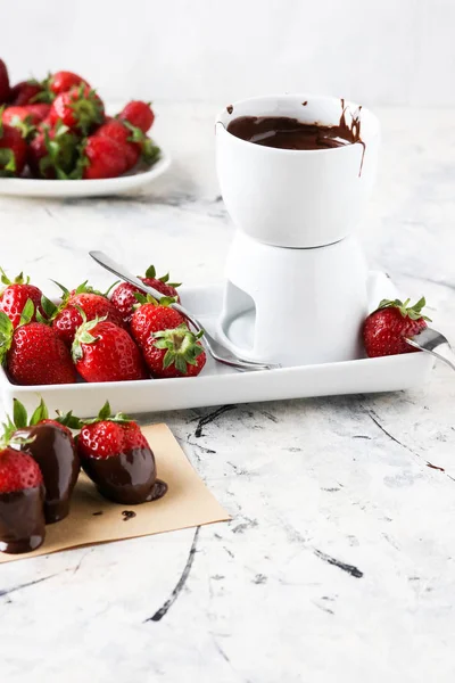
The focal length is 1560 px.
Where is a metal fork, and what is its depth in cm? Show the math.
Location: (180, 309)
Edge pixels: (89, 252), (273, 368)
Size in the image = √((273 − 89)² + (368 − 252)²) = 218 px
Physical size ≈ 11.8 cm
Distance = focal length × physical size ÷ size in the image = 1560 × 11.8 ÷ 218 = 84.4 cm
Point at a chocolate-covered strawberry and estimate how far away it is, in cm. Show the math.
Location: (49, 457)
Edge pixels: (15, 398), (66, 516)
Size in the image = √((66 − 15)² + (516 − 398)²) = 129 px
Physical size ≈ 5.7 cm
Distance = focal length × physical size ÷ size in the image = 1560 × 5.7 ÷ 129 = 68.9 cm
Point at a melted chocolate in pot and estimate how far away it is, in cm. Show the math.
Location: (298, 132)
Edge pixels: (228, 129), (360, 134)
Size in the image = √((360 − 228)² + (134 − 129)²) = 132 px
Physical size ≈ 7.2 cm
Distance = focal length × physical size ÷ size in the image = 1560 × 7.2 ÷ 132 = 85.1 cm
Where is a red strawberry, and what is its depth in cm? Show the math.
Location: (118, 459)
Edge pixels: (93, 420), (147, 500)
Size in the image = √((147 − 93)² + (500 − 420)²) = 97 px
Physical size ≈ 4.4 cm
Distance = focal length × physical size ÷ size in the image = 1560 × 4.4 ÷ 97 = 70.8 cm
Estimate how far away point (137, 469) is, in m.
0.719
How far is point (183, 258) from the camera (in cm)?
102.3
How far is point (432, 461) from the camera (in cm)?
77.6
